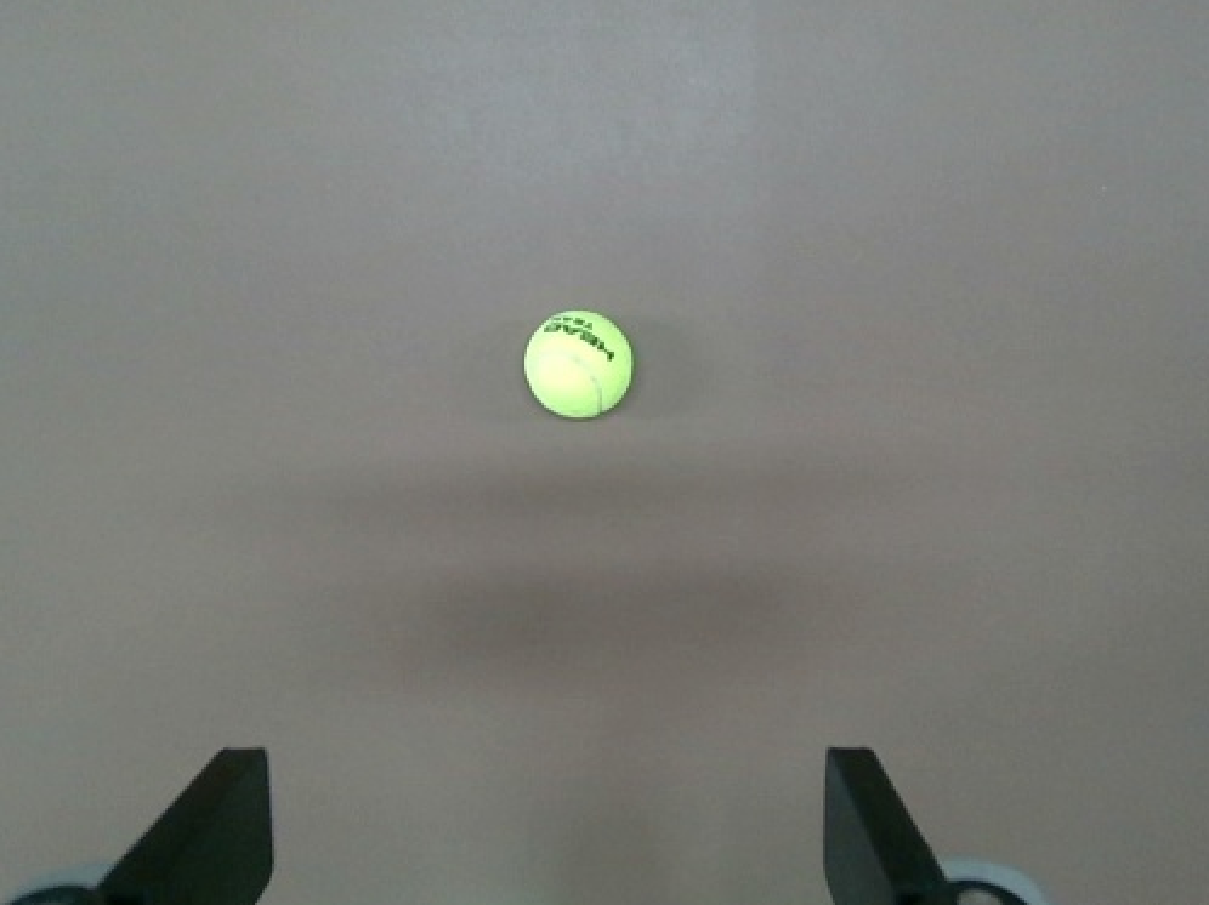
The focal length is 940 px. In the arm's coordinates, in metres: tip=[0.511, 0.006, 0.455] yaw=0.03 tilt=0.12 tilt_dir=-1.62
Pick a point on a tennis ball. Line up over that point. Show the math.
Tennis ball: at (579, 350)
Going straight down, the gripper lands at: (598, 375)
Error right in the picture ≈ -0.012 m
Error up in the picture ≈ 0.014 m
Picture right, in the arm's axes = (cos(yaw), sin(yaw)) = (cos(0.03), sin(0.03)) = (1.000, 0.030)
Picture up, in the arm's axes = (-sin(yaw), cos(yaw)) = (-0.030, 1.000)
Move = error right · picture right + error up · picture up = -0.012 · (1.000, 0.030) + 0.014 · (-0.030, 1.000) = (-0.012, 0.014) m
New position = tip + move = (0.511, 0.006) + (-0.012, 0.014) = (0.499, 0.020) m
Length of the move = √((-0.012)² + 0.014²) = 0.018 m
Lined up before moving (within 0.02 m)? 0.018 < 0.02, so yes
